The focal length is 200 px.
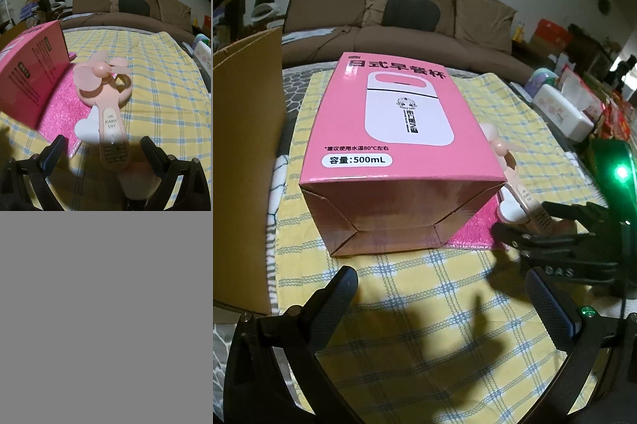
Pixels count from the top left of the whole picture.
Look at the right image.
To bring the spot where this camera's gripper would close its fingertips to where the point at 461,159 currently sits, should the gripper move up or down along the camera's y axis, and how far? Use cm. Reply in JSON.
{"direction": "up", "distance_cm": 6.0}

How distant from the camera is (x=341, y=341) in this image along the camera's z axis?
12.1cm

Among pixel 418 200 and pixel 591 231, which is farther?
pixel 591 231

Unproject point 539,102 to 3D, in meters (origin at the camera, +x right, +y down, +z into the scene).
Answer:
(0.318, -0.314, 0.439)

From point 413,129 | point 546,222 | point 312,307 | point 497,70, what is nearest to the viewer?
point 312,307

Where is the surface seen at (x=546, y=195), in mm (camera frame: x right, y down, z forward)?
(186, -26, 269)

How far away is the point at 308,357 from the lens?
0.150 feet

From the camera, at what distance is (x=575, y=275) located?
0.105 meters

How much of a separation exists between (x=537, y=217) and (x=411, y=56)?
3.152 feet

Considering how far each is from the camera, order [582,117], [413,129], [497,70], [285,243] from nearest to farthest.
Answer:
[413,129] → [285,243] → [582,117] → [497,70]

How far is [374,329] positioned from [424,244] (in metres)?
0.081

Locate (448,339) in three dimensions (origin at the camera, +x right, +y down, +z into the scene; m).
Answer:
(0.017, 0.104, 0.140)

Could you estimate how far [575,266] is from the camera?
4.08 inches

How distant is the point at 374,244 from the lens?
0.142 m

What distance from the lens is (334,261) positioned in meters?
0.153

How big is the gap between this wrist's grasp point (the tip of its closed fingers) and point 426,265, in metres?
0.046

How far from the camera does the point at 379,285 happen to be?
152 millimetres

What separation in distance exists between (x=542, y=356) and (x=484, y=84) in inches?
23.00

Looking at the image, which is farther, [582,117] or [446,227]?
[582,117]

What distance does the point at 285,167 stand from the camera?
19.2 centimetres

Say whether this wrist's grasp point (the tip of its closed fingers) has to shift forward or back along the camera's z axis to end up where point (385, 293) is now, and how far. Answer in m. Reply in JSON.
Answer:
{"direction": "forward", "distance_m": 0.020}

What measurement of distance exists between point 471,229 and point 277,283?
0.629ft

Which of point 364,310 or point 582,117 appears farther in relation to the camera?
point 582,117

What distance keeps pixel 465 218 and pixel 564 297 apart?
0.082m

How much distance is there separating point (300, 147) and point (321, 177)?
194 millimetres

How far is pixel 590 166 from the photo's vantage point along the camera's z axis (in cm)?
36.7

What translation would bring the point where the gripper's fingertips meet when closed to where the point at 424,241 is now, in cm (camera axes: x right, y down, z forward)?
(-1.1, -1.0, 2.8)
